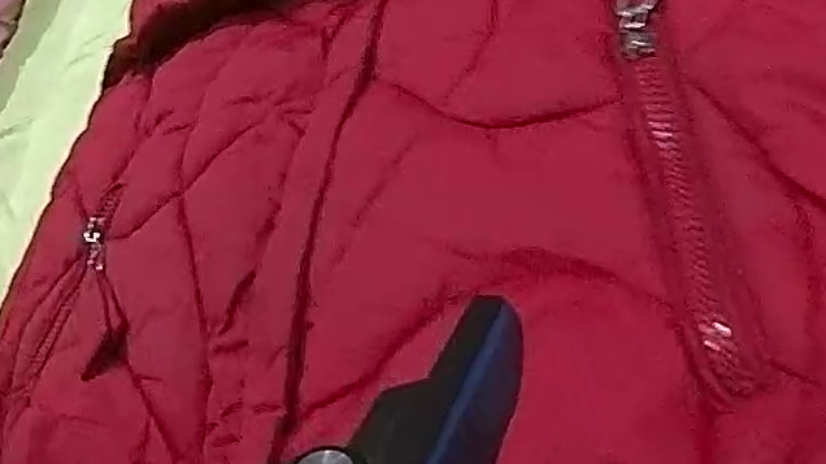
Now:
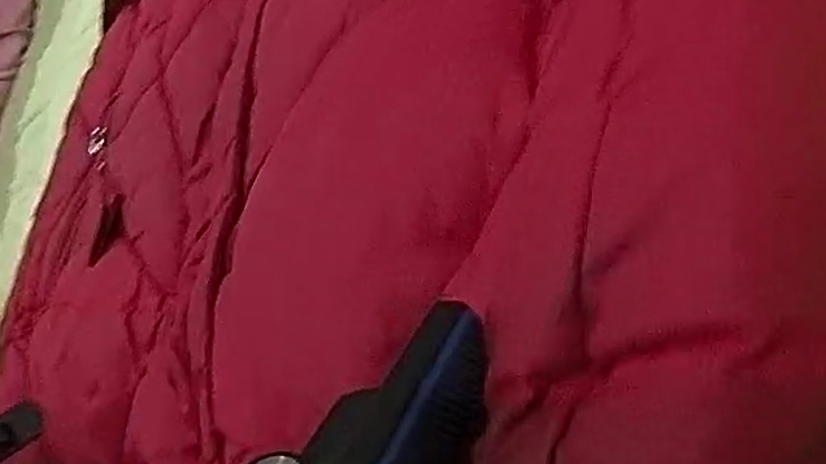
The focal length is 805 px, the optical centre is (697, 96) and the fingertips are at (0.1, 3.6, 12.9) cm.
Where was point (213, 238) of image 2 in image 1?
[252, 438]
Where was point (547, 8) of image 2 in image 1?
[711, 405]
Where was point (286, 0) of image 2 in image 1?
[355, 207]
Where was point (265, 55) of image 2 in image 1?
[326, 262]
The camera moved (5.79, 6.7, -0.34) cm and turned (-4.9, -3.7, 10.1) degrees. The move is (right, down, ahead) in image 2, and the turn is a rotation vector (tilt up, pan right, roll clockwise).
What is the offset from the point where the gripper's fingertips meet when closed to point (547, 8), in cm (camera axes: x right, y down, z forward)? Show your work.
In image 1: (711, 405)
Lens distortion: small
Without the rotation = (711, 405) rotated by (4.9, 3.7, -10.1) degrees = (809, 319)
Shift in y = 319 - 8 = 311 px
Pixels from centre = 319 - 96 = 223 px
Depth = (focal length * move down - pixels from centre * move ahead) / shift = (805 * 6.7 - 223 * (-0.34)) / 311 = (5393.5 - (-75.82)) / 311 = 5469.32 / 311 = 17.6 cm
Right of the camera = (x - centre x) * depth / focal length = (547 - 697) * 17.6 / 805 = -3.3 cm
Down from the camera = (y - centre y) * depth / focal length = (8 - 96) * 17.6 / 805 = -1.9 cm
From the fingertips = (right, down, depth) - fingertips = (-3.3, -1.9, 17.6) - (0.1, 3.6, 12.9) = (-3.4, -5.5, 4.7) cm
If I closed now, would that point be between the fingertips? no
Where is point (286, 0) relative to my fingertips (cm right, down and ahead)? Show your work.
In image 1: (355, 207)
Lens distortion: too large to triangulate
Depth: about 26.7 cm
Right of the camera: about -15.1 cm
Down from the camera: about -3.5 cm
From the fingertips = (right, down, depth) - fingertips = (-15.1, -3.5, 26.7) - (0.1, 3.6, 12.9) = (-15.2, -7.1, 13.8) cm
If I closed now, would that point be between the fingertips? no
